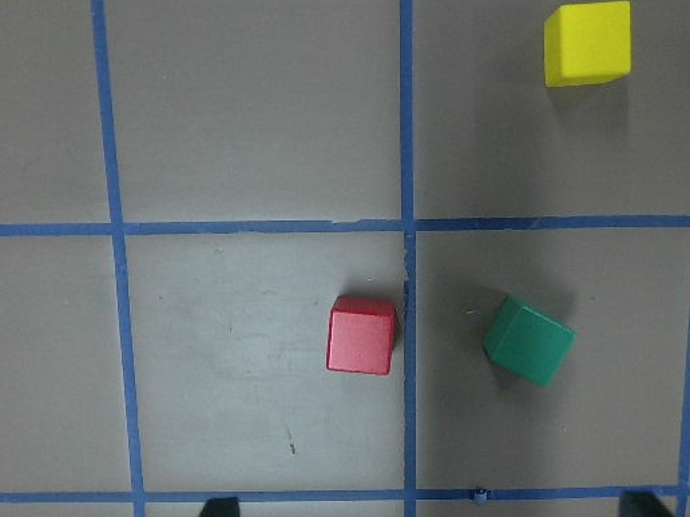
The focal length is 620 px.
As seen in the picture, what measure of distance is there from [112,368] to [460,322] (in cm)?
29.9

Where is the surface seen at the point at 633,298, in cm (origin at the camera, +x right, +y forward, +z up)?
(24.1, 50.6, -3.3)

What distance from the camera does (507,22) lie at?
0.484 metres

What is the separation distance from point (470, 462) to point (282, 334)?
199 mm

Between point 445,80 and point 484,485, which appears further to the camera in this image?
point 484,485

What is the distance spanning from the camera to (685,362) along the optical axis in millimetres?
511

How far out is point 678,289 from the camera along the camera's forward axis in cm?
50.3

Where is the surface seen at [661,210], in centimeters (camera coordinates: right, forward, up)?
(25.8, 49.6, 3.9)

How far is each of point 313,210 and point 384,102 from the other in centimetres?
10.3

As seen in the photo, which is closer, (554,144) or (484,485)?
(554,144)

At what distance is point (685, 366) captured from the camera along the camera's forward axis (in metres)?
0.511

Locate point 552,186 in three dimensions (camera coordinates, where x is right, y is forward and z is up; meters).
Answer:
(0.169, 0.498, 0.059)

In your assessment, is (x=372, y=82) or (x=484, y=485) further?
(x=484, y=485)

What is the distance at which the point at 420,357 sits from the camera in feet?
1.717

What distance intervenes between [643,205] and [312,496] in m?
0.376

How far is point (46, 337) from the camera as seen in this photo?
1.762 ft

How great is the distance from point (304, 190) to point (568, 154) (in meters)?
0.216

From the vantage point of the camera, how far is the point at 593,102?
48.8 centimetres

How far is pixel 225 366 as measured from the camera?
0.533 m

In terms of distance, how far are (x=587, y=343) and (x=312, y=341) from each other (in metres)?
0.234

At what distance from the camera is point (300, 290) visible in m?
0.521
